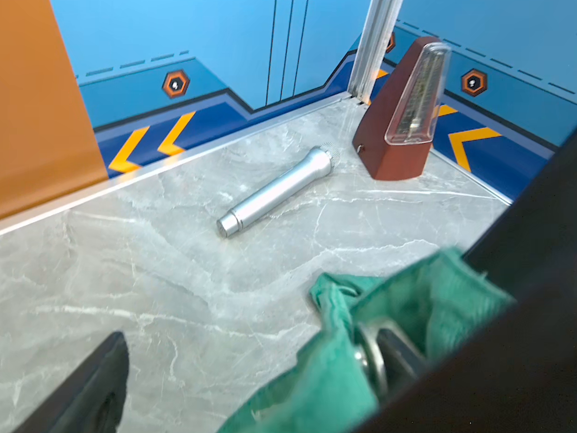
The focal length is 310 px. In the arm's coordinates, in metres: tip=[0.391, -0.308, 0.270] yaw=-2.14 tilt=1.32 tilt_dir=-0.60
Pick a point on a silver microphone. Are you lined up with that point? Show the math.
Silver microphone: pixel (274, 191)
Going straight down, the gripper lands: below the image
Offset right in the image ≈ 0.052 m
Offset up in the image ≈ 0.288 m
Image right, in the arm's axes = (cos(yaw), sin(yaw)) = (cos(-2.14), sin(-2.14)) = (-0.539, -0.842)
Image up, in the arm's axes = (-sin(yaw), cos(yaw)) = (0.842, -0.539)
Move = offset right · image right + offset up · image up = 0.052 · (-0.539, -0.842) + 0.288 · (0.842, -0.539) = (0.214, -0.199) m
Goal = tip + move = (0.391, -0.308) + (0.214, -0.199) = (0.605, -0.507) m
Distance to move = √(0.214² + (-0.199)²) = 0.292 m
Lined up (within 0.02 m)? 0.292 ≥ 0.02, so no
